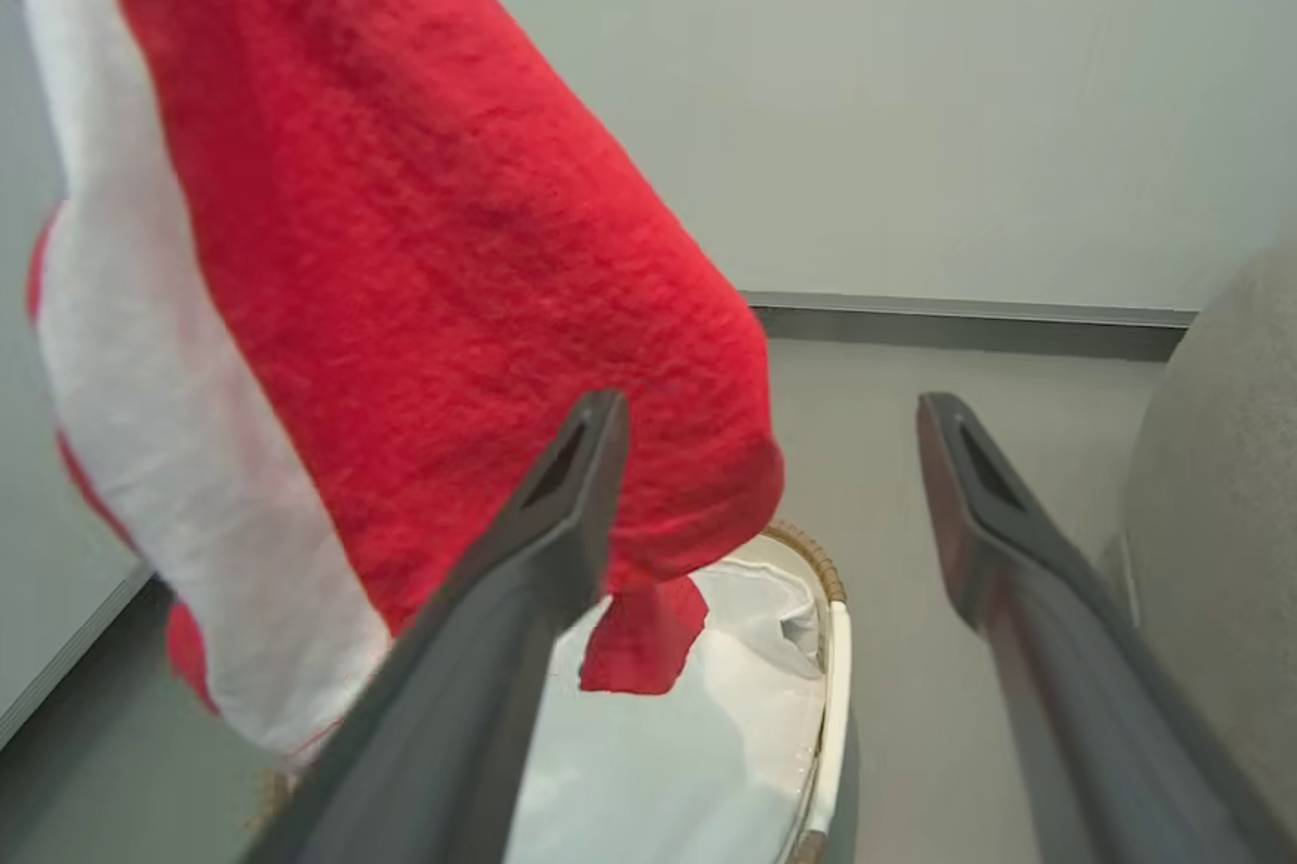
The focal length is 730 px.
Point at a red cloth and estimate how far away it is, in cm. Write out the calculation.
Position in the image: (460, 274)
Edge pixels: (214, 307), (587, 109)
Span in pixels = √((587 - 214)² + (307 - 109)²) = 422 px
Real span ≈ 7.3 cm
Depth = focal length · real span / span in pixels = 730 · 7.3 / 422 = 12.6 cm
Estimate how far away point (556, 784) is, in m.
0.433
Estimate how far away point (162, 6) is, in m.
0.110
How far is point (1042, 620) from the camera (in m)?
0.071
